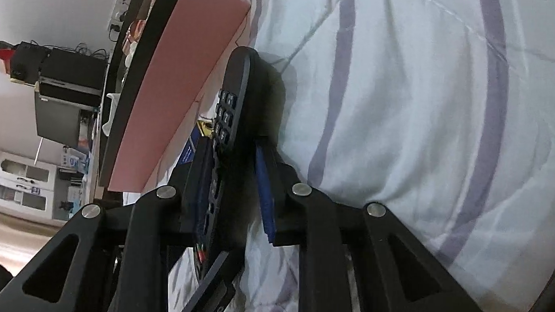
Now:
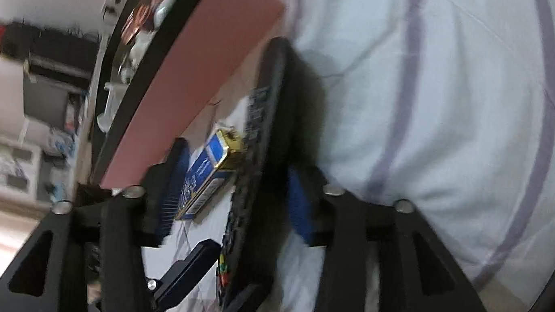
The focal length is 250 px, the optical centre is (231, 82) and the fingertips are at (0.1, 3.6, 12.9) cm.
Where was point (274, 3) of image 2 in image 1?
[240, 5]
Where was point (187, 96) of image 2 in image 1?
[171, 95]
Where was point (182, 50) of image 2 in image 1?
[160, 56]
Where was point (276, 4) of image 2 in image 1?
[243, 5]
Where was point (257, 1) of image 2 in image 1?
[223, 5]
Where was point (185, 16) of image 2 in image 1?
[163, 24]
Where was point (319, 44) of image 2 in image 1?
[273, 34]
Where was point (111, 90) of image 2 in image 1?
[113, 100]
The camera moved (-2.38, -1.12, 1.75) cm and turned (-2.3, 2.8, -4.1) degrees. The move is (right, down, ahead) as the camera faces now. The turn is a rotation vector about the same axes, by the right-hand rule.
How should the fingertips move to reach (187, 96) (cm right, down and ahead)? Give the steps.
In image 1: (171, 95)
Lens distortion: small
With the camera's turn undone = (171, 95) rotated by (2.3, -2.8, 4.1) degrees = (158, 80)
Parallax in x = 158 - 187 = -29 px
Pixels from centre = 158 - 231 = -73 px
Depth = (focal length * move right - pixels from centre * move ahead) / parallax = (250 * (-2.38) - (-73) * 1.75) / (-29) = (-595 - (-127.75)) / (-29) = -467.25 / (-29) = 16.1 cm
Right of the camera = (x - centre x) * depth / focal length = (187 - 231) * 16.1 / 250 = -2.8 cm
Down from the camera = (y - centre y) * depth / focal length = (96 - 82) * 16.1 / 250 = 0.9 cm
From the fingertips = (right, down, depth) - fingertips = (-2.8, 0.9, 16.1) - (0.1, 3.6, 12.9) = (-2.9, -2.7, 3.2) cm
Is that point where the fingertips would close? no
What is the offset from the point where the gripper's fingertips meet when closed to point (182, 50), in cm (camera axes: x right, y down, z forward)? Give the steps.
In image 1: (160, 56)
Lens distortion: too large to triangulate
Depth by eye ~ 13.1 cm
Right of the camera = (x - centre x) * depth / focal length = (182 - 231) * 13.1 / 250 = -2.6 cm
Down from the camera = (y - centre y) * depth / focal length = (50 - 82) * 13.1 / 250 = -1.7 cm
From the fingertips = (right, down, depth) - fingertips = (-2.6, -1.7, 13.1) - (0.1, 3.6, 12.9) = (-2.7, -5.3, 0.2) cm
Is that point where the fingertips would close? no
